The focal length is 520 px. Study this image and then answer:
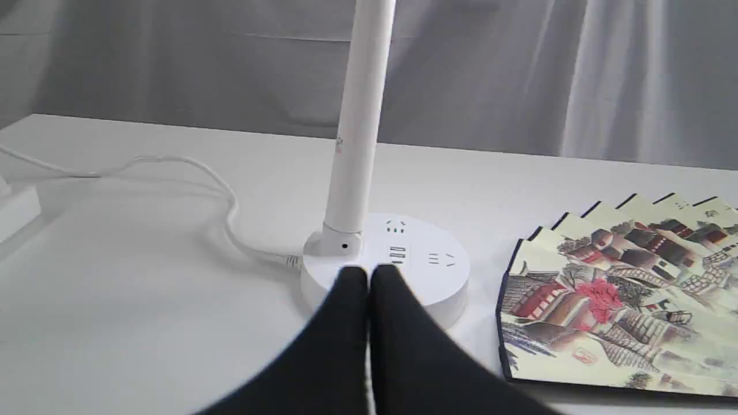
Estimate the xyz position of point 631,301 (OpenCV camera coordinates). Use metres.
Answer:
(0.231, 0.106, 0.449)

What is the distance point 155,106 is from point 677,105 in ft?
4.219

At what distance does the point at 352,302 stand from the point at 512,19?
4.004 ft

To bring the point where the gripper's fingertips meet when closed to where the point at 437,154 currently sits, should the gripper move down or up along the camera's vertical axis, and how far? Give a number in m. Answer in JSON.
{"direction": "up", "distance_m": 0.061}

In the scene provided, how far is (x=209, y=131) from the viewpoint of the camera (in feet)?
2.542

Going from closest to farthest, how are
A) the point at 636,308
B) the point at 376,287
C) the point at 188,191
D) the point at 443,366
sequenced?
the point at 443,366 < the point at 376,287 < the point at 636,308 < the point at 188,191

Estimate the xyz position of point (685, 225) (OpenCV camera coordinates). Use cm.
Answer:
(35.6, 5.3, 57.7)

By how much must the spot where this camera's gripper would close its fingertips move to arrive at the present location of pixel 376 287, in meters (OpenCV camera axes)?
(0.001, -0.008, -0.019)

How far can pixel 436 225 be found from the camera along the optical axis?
56.3 centimetres

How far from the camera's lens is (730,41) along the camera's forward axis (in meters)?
1.197

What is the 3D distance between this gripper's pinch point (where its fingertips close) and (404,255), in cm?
33.6

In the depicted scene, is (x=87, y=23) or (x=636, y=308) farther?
(x=87, y=23)

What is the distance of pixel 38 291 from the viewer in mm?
432

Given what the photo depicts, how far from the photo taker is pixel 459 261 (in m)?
0.452

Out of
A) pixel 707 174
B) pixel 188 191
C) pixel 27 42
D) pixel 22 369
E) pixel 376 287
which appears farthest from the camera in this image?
pixel 27 42

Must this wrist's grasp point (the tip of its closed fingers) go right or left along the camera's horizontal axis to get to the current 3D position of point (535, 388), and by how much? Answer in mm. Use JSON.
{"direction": "right", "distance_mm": 118}

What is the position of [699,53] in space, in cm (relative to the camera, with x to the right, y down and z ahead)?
(77.7, -28.6, 120.6)

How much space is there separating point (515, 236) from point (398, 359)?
498 mm

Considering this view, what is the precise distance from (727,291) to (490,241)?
8.28 inches

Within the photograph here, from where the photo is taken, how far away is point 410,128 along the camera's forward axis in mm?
1309

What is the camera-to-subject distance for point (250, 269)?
47.2cm

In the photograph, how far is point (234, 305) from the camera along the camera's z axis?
0.428m

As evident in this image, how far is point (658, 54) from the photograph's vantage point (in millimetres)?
1212

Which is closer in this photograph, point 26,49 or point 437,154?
point 437,154

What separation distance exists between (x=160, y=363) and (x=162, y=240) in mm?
167

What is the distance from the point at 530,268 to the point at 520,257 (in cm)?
1.5
